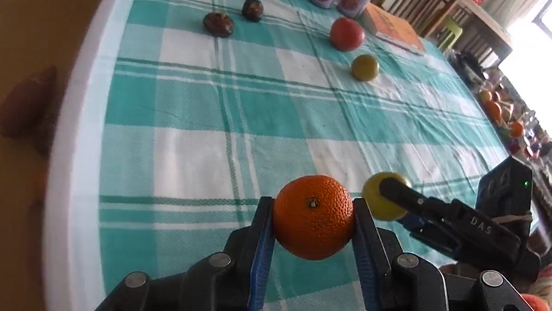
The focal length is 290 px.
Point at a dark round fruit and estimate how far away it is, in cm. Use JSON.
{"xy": [217, 24], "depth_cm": 37.5}
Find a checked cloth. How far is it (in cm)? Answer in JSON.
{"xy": [212, 123], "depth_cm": 29.6}
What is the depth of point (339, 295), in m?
0.242
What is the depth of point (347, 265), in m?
0.267
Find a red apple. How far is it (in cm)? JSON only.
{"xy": [346, 35], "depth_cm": 51.2}
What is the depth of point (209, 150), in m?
0.274
